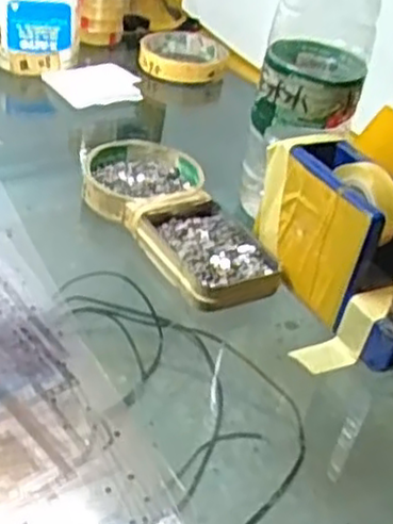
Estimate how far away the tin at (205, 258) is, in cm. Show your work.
Edge pixels: (156, 204), (254, 301)
True size ~ 8.7 cm
Size in pixels = sqrt((254 - 156)**2 + (301 - 204)**2) = 138 px
Focal length ~ 770 px
Distance = focal length * true size / size in pixels = 770 * 8.7 / 138 = 48.5 cm
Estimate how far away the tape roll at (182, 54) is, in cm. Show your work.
Edge pixels: (138, 53), (227, 61)
True size ~ 8.9 cm
Size in pixels = sqrt((227 - 138)**2 + (61 - 53)**2) = 89 px
Distance = focal length * true size / size in pixels = 770 * 8.9 / 89 = 77.0 cm
